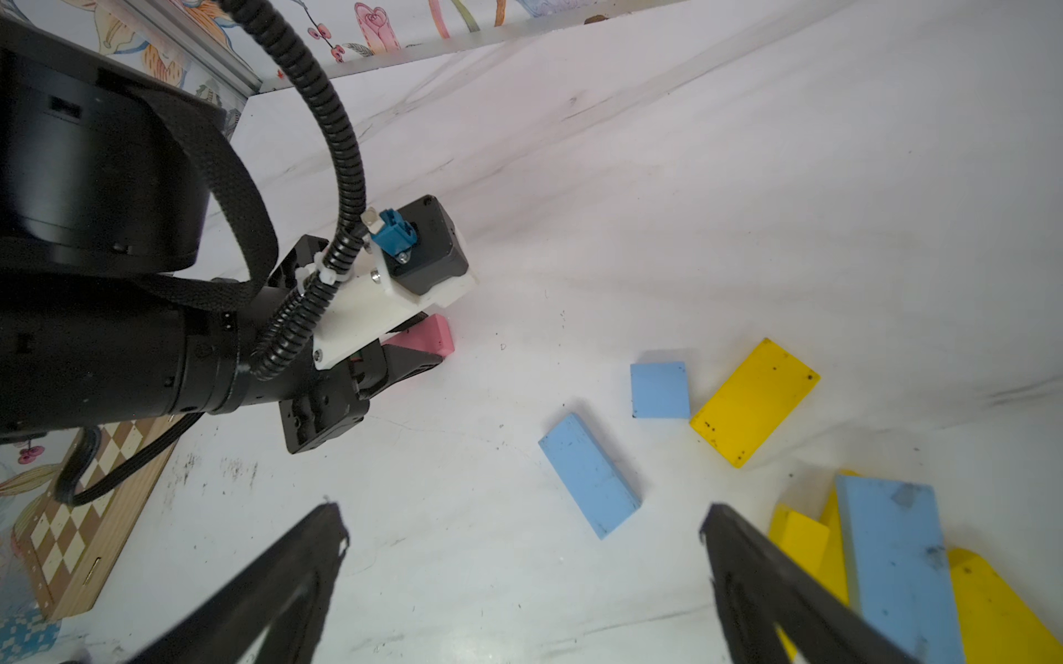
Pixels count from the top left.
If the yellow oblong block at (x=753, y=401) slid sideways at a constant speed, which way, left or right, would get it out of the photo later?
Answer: left
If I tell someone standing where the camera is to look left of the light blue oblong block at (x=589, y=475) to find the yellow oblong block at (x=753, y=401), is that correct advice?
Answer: no
